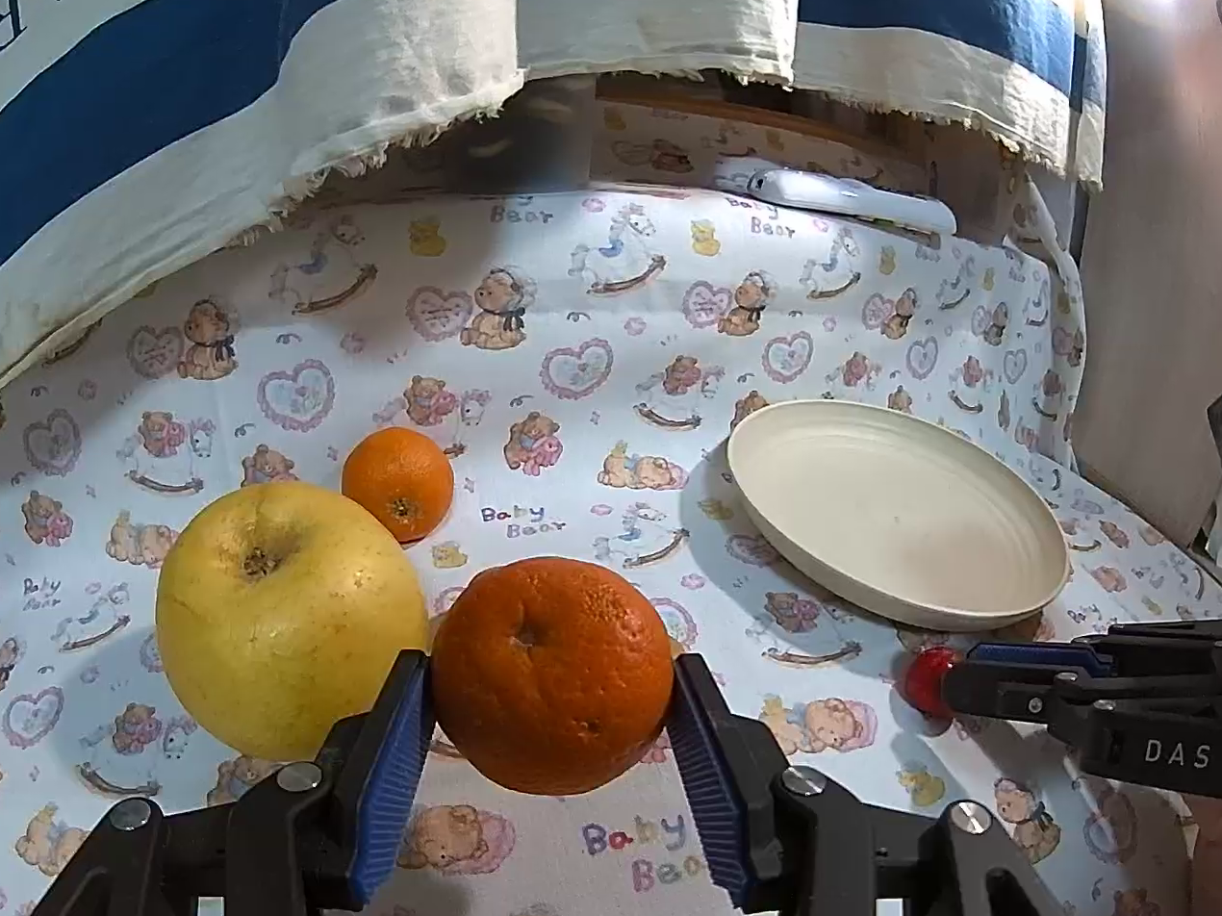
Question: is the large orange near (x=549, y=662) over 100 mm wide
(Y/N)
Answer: N

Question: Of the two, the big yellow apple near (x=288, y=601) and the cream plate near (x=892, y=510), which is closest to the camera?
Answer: The big yellow apple

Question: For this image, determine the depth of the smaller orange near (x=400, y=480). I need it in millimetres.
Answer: 245 mm

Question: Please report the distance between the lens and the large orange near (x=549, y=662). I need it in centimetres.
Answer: 10.3 cm

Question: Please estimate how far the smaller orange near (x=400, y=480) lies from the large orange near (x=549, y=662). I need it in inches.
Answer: 6.3 in

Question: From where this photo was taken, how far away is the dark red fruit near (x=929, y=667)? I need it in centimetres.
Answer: 17.7 cm

